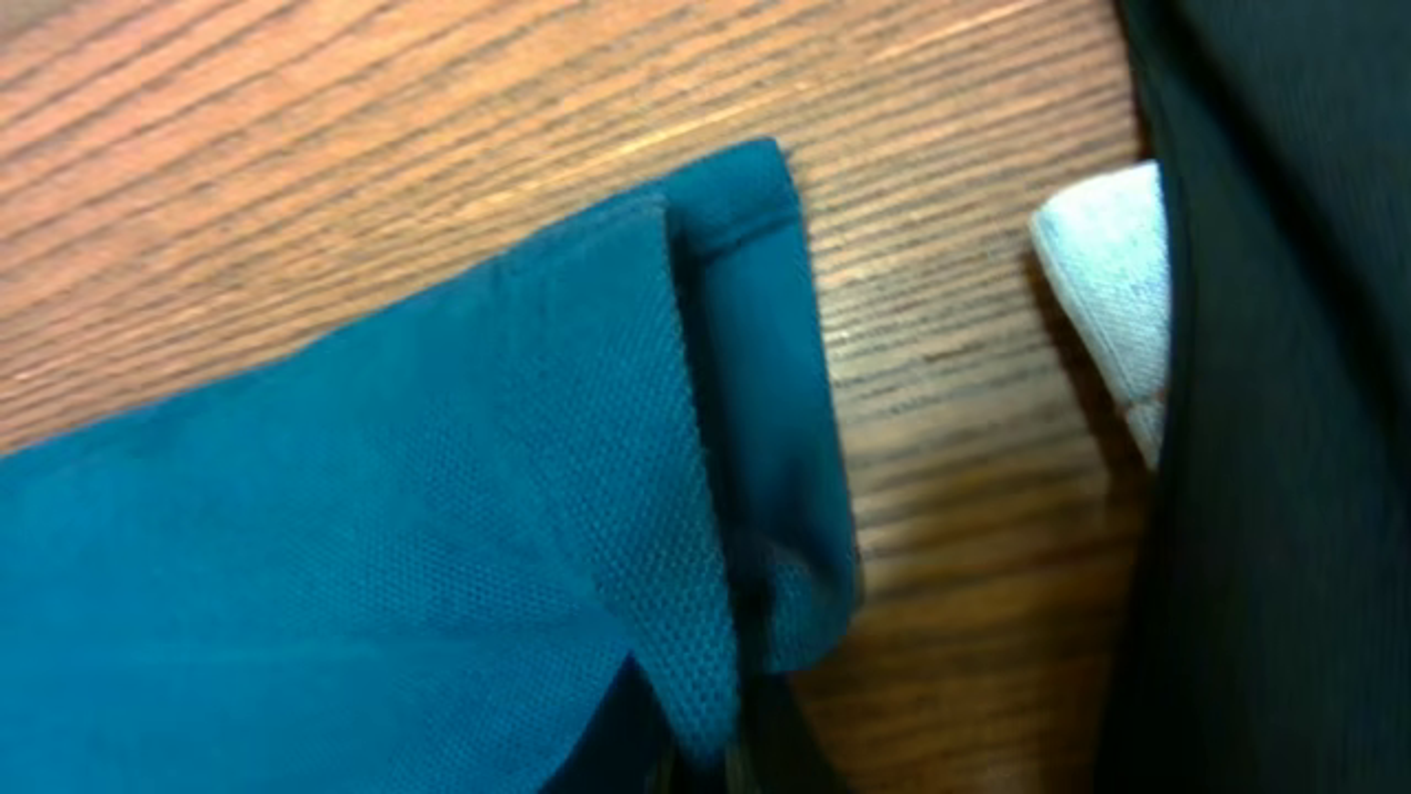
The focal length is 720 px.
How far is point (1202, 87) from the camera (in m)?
0.085
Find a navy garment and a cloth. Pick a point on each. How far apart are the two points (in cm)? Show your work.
Navy garment: pixel (356, 559), depth ~ 11.2 cm
Cloth: pixel (1099, 223), depth ~ 8.8 cm
Difference in the image plane ~ 11.4 cm
Depth difference = 11.2 - 8.8 = 2.4 cm
Straight-line distance = sqrt(difference in the image plane**2 + depth difference**2) = sqrt(11.4**2 + 2.4**2) = 11.6 cm
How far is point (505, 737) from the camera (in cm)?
10.5
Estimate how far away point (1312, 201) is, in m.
0.073
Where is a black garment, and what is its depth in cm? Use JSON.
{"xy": [1262, 684], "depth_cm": 6.8}
